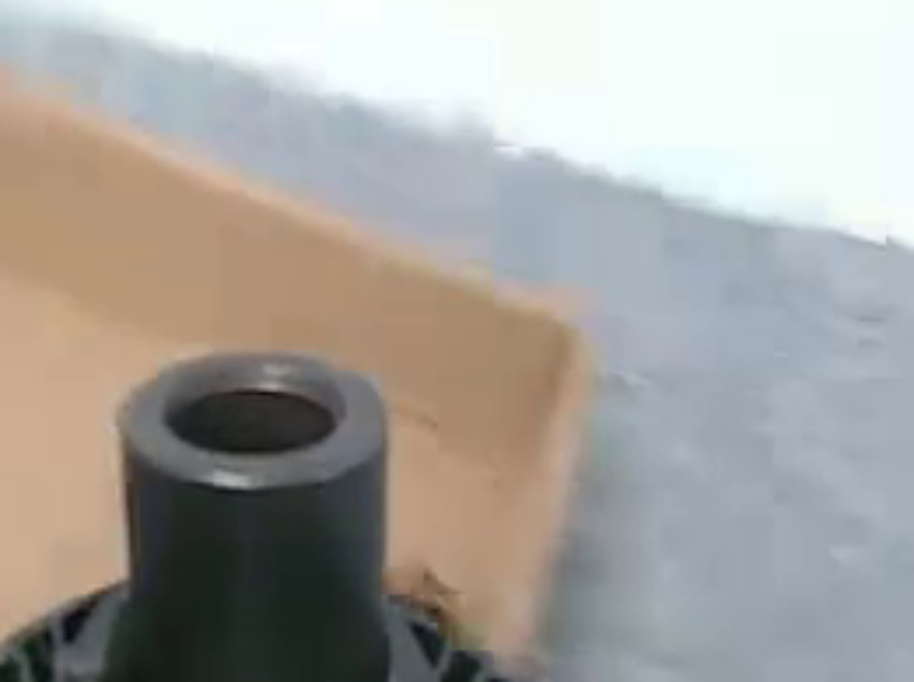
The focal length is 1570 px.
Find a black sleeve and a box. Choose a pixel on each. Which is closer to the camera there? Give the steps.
Black sleeve: at (250, 589), depth: about 10.4 cm
Box: at (222, 236), depth: about 30.4 cm
Comparison: 10.4 < 30.4
Answer: black sleeve
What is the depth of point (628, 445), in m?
0.333
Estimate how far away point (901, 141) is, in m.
0.414
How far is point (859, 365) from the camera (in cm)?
37.4
